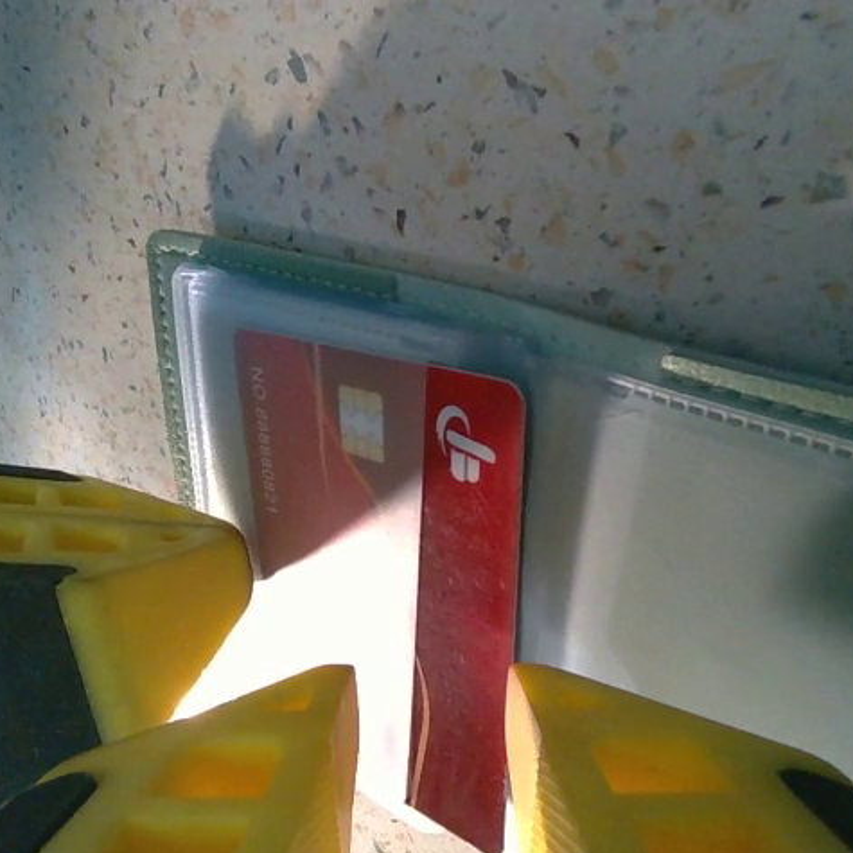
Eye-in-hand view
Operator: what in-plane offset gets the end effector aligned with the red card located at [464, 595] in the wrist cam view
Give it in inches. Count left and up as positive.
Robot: [-0.2, 0.2]
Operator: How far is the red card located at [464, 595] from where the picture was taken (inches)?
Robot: 4.2
